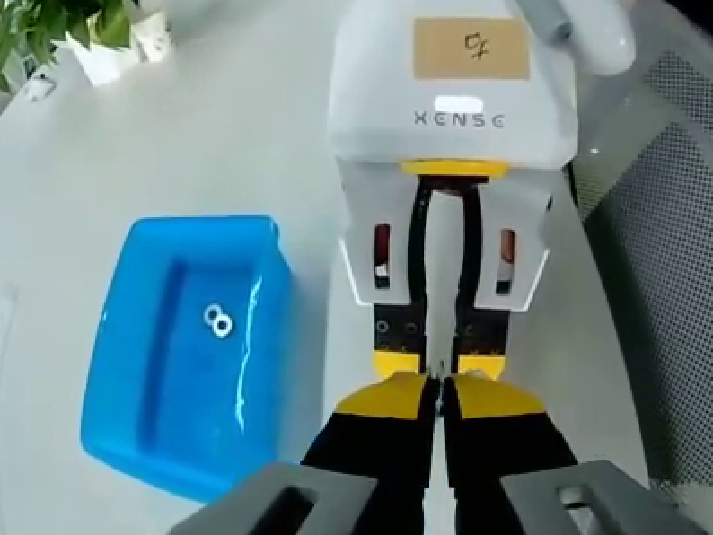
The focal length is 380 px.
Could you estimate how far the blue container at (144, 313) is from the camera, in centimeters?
About 24.7 centimeters.
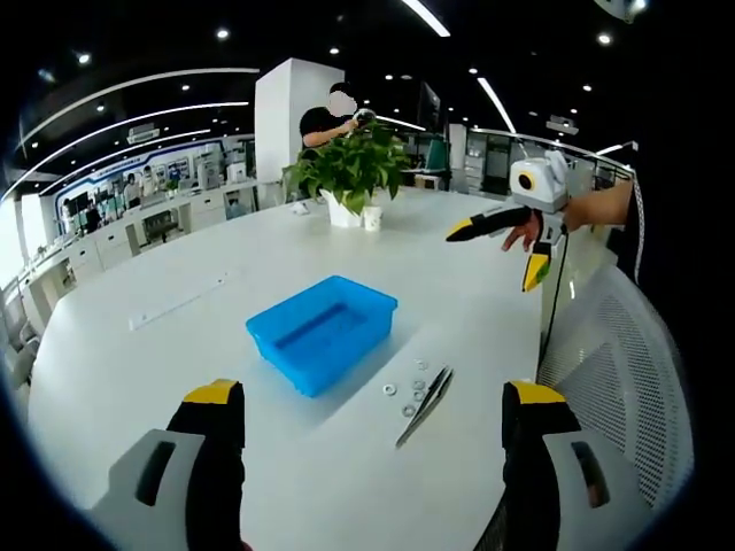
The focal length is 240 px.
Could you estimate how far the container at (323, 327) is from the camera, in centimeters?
About 34.2 centimeters.
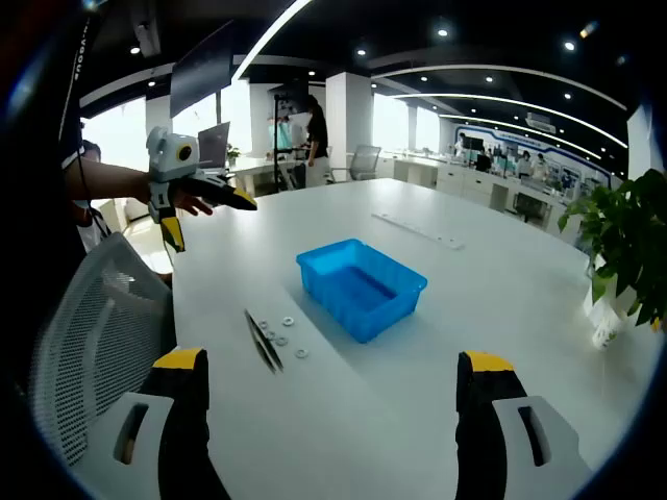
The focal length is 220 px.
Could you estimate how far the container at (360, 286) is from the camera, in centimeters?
About 35.3 centimeters.
